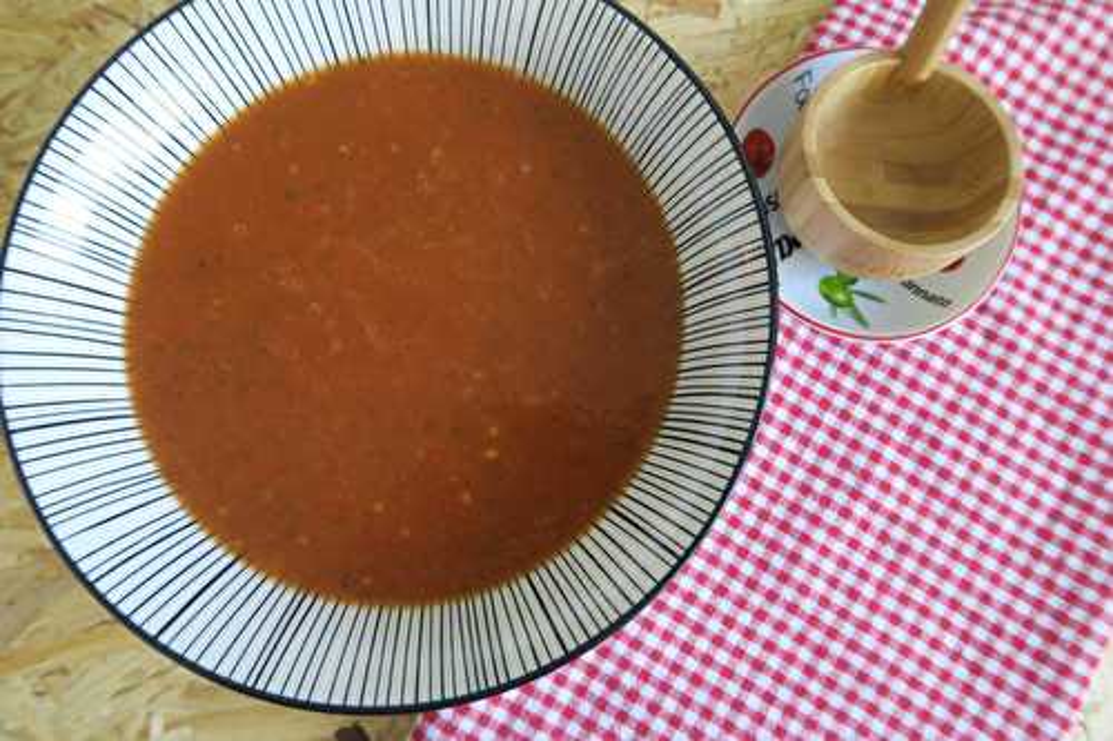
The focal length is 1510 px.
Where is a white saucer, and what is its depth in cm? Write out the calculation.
Location: (820, 279)
Opposite edges: (749, 101), (927, 332)
Apparent size = sqrt((927 - 749)^2 + (332 - 101)^2) = 292 px
Physical size: about 9.0 cm
Distance = focal length * physical size / apparent size = 1510 * 9.0 / 292 = 46.5 cm
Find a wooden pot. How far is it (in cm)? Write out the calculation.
Location: (900, 170)
Opposite edges: (780, 188), (1018, 150)
Apparent size = sqrt((1018 - 780)^2 + (188 - 150)^2) = 241 px
Physical size: about 7.2 cm
Distance = focal length * physical size / apparent size = 1510 * 7.2 / 241 = 45.1 cm
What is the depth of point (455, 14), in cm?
46.5
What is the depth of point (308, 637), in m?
0.449
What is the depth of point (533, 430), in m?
0.458
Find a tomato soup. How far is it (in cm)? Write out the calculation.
Location: (404, 328)
Opposite edges: (181, 497), (626, 159)
Apparent size = sqrt((626 - 181)^2 + (497 - 159)^2) = 559 px
Physical size: about 17.0 cm
Distance = focal length * physical size / apparent size = 1510 * 17.0 / 559 = 45.9 cm
